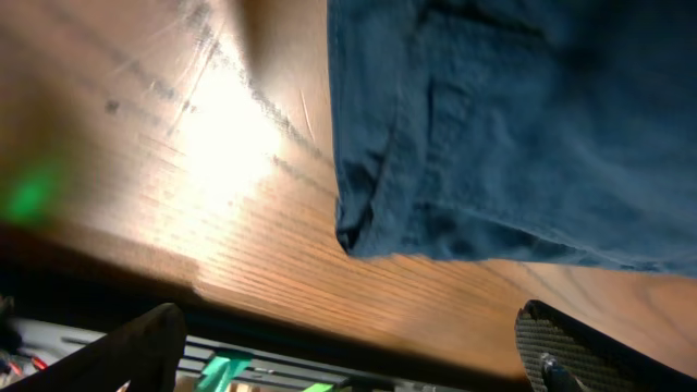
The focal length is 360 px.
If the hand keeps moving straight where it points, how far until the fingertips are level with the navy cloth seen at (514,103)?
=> About 62 millimeters.
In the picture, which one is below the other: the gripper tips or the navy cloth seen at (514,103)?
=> In the picture, the gripper tips are below the navy cloth seen at (514,103).
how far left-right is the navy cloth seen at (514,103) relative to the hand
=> 61 millimeters to the right, roughly.
